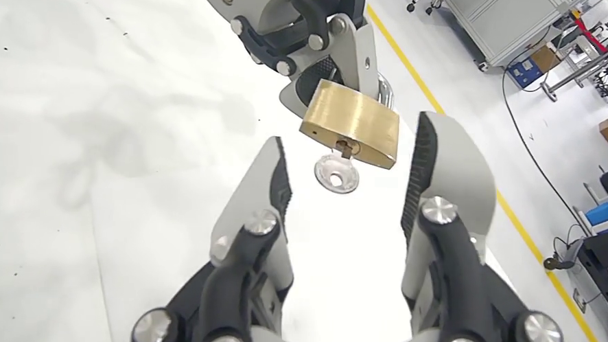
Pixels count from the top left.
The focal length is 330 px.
Judging by the image, how wide do you think the brass padlock is? I need it in mm.
31 mm.
Compute the depth of the brass padlock in camera coordinates.
A) 147 mm
B) 39 mm
C) 75 mm
D) 20 mm
A)
I need the length of the brass padlock.
A) 75 mm
B) 46 mm
B)
